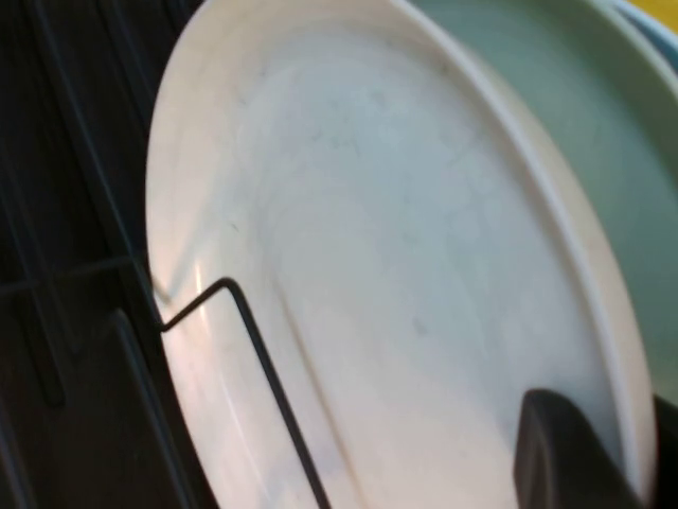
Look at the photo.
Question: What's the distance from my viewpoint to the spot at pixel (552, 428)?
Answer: 9.8 cm

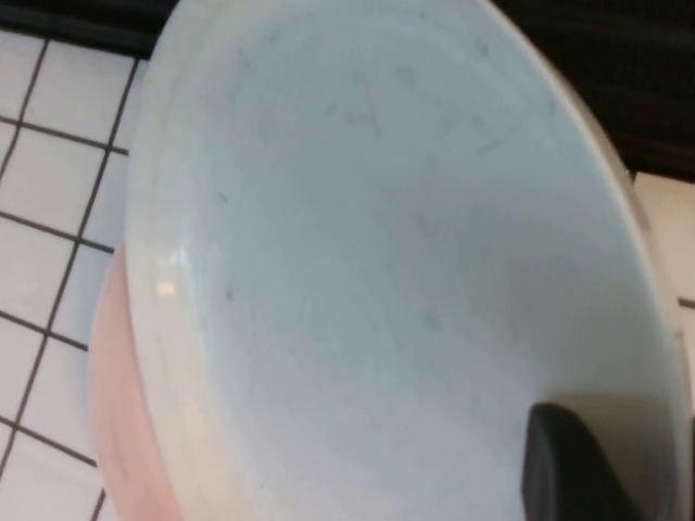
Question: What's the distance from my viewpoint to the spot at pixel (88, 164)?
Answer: 31.6 cm

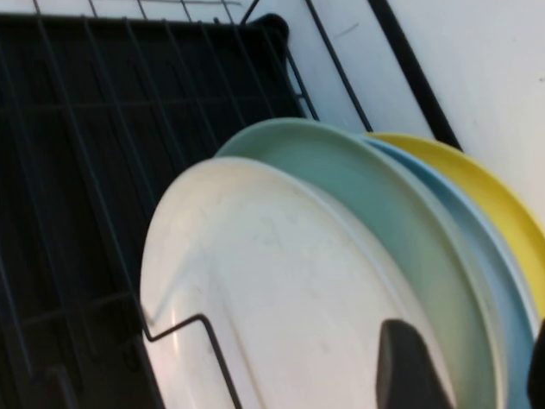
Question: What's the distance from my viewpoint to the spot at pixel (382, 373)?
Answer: 9.3 cm

